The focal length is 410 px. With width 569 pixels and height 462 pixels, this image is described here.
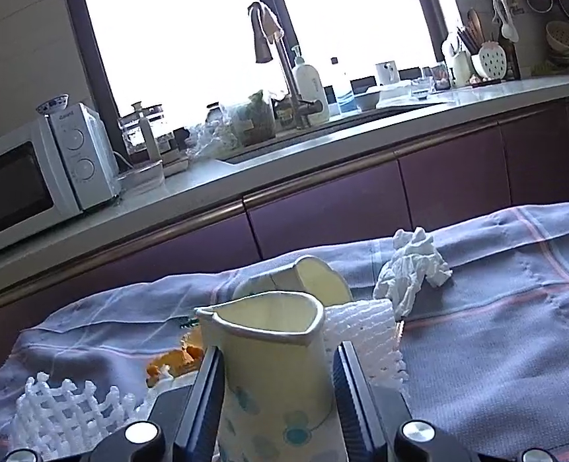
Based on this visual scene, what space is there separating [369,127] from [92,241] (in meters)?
0.63

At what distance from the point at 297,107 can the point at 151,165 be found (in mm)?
537

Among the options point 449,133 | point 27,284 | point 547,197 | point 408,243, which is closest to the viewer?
point 408,243

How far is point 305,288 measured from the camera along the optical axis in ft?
0.91

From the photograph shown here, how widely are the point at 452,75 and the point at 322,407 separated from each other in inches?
70.27

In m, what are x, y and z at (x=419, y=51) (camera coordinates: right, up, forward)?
(0.600, 0.810, 1.617)

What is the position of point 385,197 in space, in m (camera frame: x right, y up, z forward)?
(0.219, 0.074, 0.860)

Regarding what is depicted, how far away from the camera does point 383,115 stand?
1250 mm

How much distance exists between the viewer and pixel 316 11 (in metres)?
1.44

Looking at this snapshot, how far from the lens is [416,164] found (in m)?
0.87

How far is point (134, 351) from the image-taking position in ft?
1.24

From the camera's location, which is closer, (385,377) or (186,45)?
(385,377)

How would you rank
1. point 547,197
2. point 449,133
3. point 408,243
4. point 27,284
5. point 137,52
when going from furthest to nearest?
point 137,52 → point 547,197 → point 449,133 → point 27,284 → point 408,243

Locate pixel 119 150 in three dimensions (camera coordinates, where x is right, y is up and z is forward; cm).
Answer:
(-51.4, 25.7, 118.0)

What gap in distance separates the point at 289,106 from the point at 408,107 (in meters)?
0.38

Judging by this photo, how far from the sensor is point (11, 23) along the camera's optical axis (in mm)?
984

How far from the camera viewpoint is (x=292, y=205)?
798mm

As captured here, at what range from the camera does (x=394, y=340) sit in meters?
0.24

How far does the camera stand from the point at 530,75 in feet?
5.15

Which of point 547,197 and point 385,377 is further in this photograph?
point 547,197

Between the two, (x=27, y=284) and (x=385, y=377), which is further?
(x=27, y=284)

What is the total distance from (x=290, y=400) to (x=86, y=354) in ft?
1.10

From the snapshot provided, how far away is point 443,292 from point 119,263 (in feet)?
1.93
